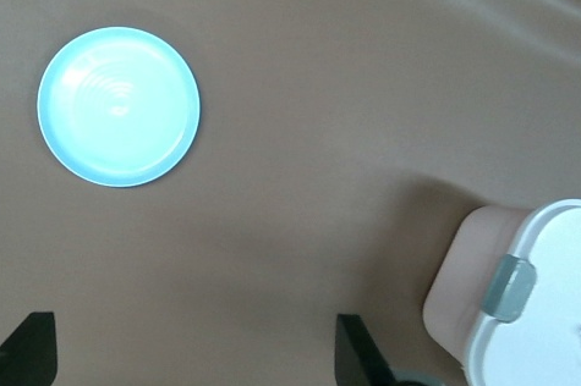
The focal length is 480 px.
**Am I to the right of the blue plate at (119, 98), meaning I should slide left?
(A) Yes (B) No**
(A) Yes

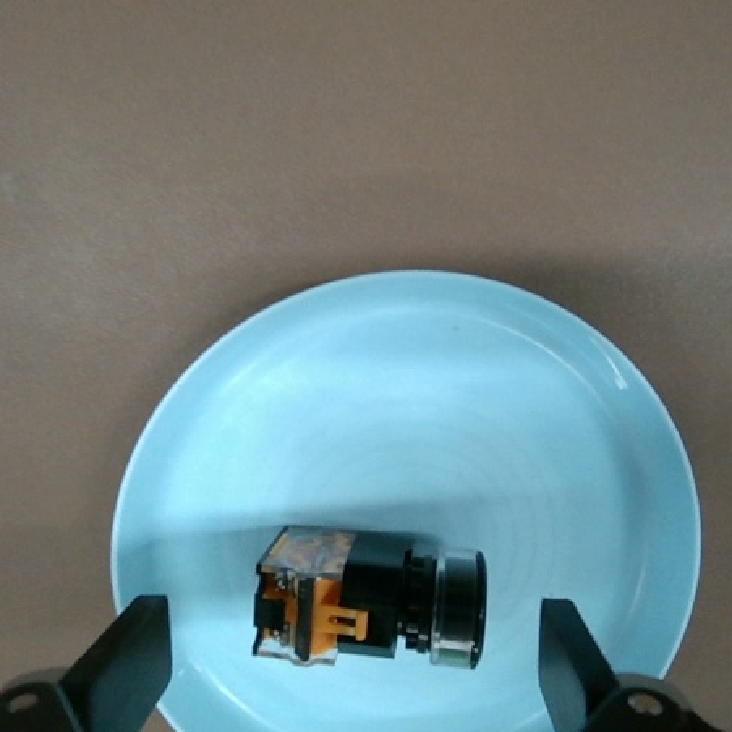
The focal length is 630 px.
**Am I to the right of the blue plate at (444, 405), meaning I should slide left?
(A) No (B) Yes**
(A) No

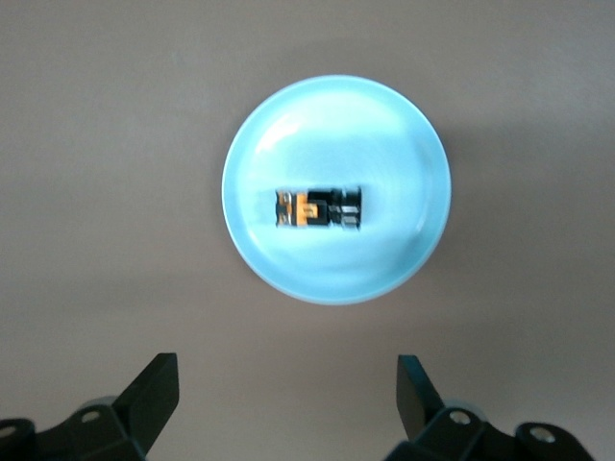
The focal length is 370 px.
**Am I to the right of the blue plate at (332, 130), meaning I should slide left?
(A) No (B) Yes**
(A) No

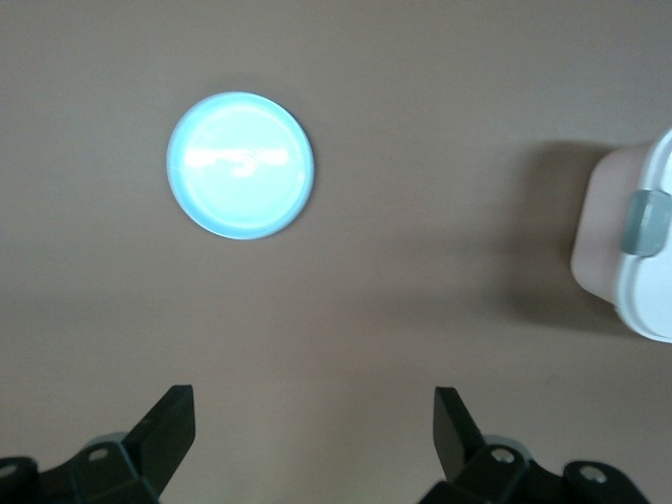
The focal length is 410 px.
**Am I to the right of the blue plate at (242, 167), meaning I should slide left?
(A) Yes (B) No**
(A) Yes

